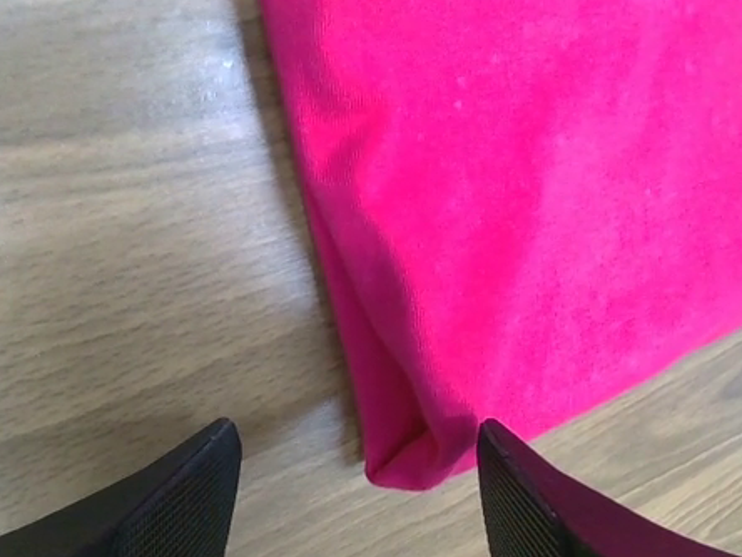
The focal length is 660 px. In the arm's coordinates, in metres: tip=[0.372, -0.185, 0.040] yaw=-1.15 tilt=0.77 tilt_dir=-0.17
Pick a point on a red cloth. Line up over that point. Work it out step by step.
Red cloth: pixel (580, 154)
Spot straight below the gripper: (313, 403)
Gap right in the image ~ 0.073 m
Gap up in the image ~ 0.063 m
Image right, in the arm's axes = (cos(yaw), sin(yaw)) = (cos(-1.15), sin(-1.15)) = (0.408, -0.913)
Image up, in the arm's axes = (-sin(yaw), cos(yaw)) = (0.913, 0.408)
Move = gap right * image right + gap up * image up = 0.073 * (0.408, -0.913) + 0.063 * (0.913, 0.408) = (0.087, -0.041) m
New position = tip + move = (0.372, -0.185) + (0.087, -0.041) = (0.459, -0.226) m
Length of the move = sqrt(0.087**2 + (-0.041)**2) = 0.096 m
Lined up already (within 0.02 m)? 0.096 >= 0.02, so no
